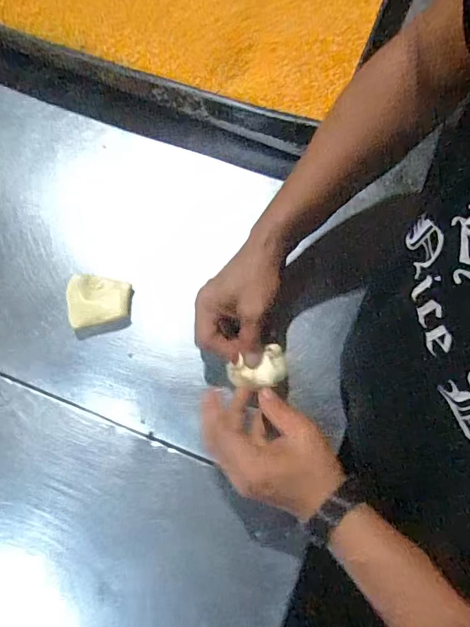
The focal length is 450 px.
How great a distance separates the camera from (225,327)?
0.412 metres

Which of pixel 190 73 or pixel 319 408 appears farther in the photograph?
pixel 190 73

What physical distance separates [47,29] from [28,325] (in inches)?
14.59

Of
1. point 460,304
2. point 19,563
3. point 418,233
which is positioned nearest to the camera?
point 460,304

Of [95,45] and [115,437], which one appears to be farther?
[95,45]

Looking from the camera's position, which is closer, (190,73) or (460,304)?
(460,304)

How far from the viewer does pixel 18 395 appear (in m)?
0.454

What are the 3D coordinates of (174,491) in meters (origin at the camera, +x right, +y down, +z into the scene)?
(-0.058, 0.171, 0.429)

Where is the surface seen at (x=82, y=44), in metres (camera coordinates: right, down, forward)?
(-0.183, -0.325, 0.532)

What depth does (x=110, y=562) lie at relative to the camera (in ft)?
1.373

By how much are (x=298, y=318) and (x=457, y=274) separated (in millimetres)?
246

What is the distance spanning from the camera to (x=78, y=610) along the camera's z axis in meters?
0.408

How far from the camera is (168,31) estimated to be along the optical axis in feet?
1.773

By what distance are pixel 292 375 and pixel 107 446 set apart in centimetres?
19.8

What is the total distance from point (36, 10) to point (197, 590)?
2.224 feet

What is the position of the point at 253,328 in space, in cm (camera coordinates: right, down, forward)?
(1.7, 1.4, 39.8)

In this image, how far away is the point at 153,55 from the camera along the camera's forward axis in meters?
0.529

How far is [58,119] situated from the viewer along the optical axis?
0.523 metres

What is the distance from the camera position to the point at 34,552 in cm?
41.9

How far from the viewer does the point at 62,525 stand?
0.421m

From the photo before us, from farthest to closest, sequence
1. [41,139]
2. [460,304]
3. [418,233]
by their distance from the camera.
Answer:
[41,139]
[418,233]
[460,304]

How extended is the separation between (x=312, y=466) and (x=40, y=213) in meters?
0.394

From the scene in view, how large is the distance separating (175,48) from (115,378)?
1.298ft
